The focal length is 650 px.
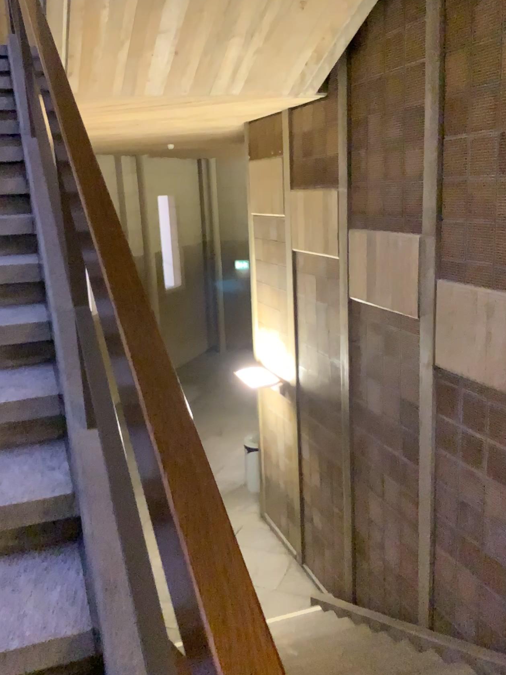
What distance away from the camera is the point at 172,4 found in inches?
158

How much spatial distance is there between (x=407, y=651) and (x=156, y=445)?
15.3 feet

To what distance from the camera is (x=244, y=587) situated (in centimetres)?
49

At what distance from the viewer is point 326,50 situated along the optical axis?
4.78 m

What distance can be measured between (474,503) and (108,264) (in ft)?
12.8

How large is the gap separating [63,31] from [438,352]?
3211mm

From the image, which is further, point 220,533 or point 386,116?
point 386,116

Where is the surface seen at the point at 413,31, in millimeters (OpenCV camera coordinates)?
(1051, -1995, 4200)

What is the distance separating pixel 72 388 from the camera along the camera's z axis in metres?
1.67

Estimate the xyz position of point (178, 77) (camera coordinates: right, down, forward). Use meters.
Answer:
(-0.56, -1.94, 4.77)

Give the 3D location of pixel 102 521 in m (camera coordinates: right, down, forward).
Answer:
(-0.31, 0.37, 1.31)

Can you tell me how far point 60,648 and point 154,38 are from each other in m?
3.93

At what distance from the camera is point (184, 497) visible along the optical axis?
554mm

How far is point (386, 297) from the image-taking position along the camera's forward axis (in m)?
4.87

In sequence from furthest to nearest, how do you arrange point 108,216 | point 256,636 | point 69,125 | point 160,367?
point 69,125, point 108,216, point 160,367, point 256,636

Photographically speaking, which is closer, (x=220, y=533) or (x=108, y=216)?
(x=220, y=533)

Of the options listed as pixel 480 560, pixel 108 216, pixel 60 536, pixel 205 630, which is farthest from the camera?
pixel 480 560

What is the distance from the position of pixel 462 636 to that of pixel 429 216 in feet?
9.37

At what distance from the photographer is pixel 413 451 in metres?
4.87

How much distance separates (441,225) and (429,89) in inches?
33.5

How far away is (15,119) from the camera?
3359 mm

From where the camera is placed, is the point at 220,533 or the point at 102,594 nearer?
the point at 220,533

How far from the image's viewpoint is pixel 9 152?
3200 millimetres
